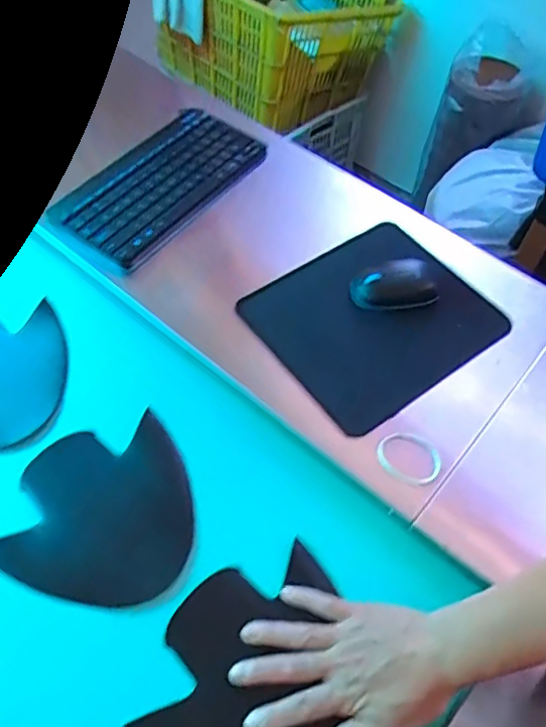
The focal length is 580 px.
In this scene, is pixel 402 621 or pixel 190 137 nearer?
pixel 402 621

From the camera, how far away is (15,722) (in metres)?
0.46

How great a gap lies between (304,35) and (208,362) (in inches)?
53.06

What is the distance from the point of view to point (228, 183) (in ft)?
2.53

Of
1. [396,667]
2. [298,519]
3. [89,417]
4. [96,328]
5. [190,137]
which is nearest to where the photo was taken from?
[396,667]

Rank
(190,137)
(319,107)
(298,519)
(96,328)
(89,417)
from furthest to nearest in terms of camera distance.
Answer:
(319,107) → (190,137) → (96,328) → (89,417) → (298,519)

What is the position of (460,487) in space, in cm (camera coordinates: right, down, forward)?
(22.0, 14.6, 68.1)

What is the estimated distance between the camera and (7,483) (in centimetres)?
56.4

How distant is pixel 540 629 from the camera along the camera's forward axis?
39.1cm

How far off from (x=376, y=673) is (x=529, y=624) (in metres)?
0.12

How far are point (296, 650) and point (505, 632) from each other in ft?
0.55

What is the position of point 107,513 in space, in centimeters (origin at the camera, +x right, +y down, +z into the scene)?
(-15.5, 14.0, 54.5)

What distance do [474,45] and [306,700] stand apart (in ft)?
5.14

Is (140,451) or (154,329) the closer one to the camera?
(140,451)

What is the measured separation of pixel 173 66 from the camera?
1.89m

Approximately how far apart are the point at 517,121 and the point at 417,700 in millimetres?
1545

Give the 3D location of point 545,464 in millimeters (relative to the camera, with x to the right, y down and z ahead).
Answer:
(301, 112, 642)

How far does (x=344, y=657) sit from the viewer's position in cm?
46.4

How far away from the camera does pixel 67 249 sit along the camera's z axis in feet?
2.28

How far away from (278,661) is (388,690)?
89mm

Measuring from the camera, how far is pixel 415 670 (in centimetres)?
43.3

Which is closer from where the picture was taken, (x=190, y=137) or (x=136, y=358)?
(x=136, y=358)

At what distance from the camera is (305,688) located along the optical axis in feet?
1.52
